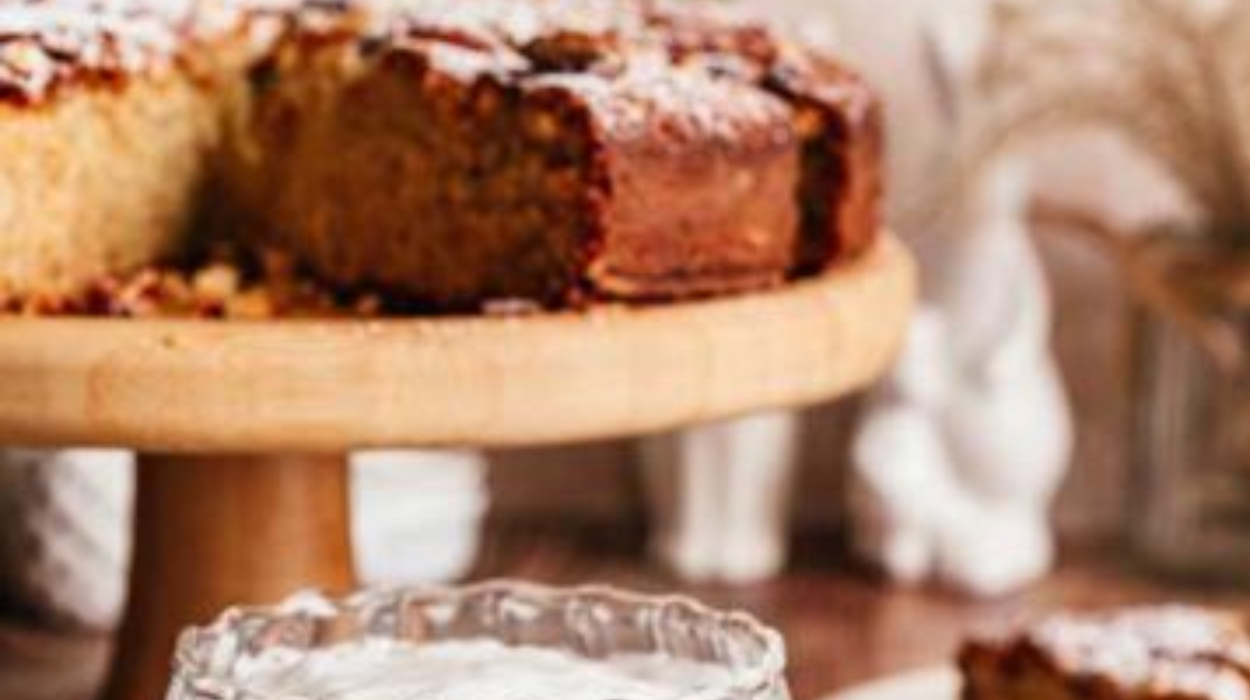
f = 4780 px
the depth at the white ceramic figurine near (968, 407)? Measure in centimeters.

~125.2 centimeters

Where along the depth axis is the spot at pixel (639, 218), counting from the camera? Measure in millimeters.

~878 millimeters

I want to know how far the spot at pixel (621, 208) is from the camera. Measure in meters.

~0.876 meters

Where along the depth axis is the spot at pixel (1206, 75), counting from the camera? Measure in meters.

~1.208 meters

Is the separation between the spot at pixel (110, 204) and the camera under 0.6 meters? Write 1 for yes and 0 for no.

0

